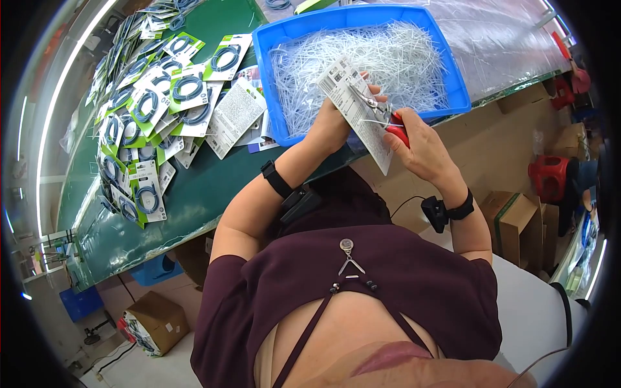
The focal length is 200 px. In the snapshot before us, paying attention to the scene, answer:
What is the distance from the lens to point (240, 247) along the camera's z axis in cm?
30.1

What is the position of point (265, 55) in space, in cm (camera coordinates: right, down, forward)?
(-9.5, -29.5, 35.7)

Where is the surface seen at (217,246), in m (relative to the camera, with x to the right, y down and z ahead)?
(-0.155, 0.096, 0.302)

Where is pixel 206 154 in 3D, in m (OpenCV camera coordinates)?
(-0.256, -0.088, 0.446)

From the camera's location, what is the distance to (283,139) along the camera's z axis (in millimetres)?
357

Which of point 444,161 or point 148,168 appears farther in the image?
point 148,168

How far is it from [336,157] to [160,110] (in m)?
0.420

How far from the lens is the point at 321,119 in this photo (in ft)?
0.891

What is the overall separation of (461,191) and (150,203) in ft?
2.399

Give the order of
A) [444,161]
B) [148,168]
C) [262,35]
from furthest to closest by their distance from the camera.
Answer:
[148,168] → [262,35] → [444,161]

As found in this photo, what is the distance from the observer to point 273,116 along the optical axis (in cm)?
35.0

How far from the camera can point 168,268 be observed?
1.046 meters

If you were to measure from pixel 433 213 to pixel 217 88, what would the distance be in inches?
21.32

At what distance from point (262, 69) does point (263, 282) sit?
0.374 meters

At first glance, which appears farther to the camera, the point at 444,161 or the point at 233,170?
the point at 233,170

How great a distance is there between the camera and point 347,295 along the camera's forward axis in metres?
0.188

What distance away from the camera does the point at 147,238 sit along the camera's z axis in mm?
502

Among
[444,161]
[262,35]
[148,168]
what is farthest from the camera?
[148,168]

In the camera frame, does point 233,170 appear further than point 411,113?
Yes

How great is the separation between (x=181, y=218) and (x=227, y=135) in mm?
274

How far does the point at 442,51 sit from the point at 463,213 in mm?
369

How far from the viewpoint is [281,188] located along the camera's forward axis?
31.0 centimetres

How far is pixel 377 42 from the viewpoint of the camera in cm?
32.0
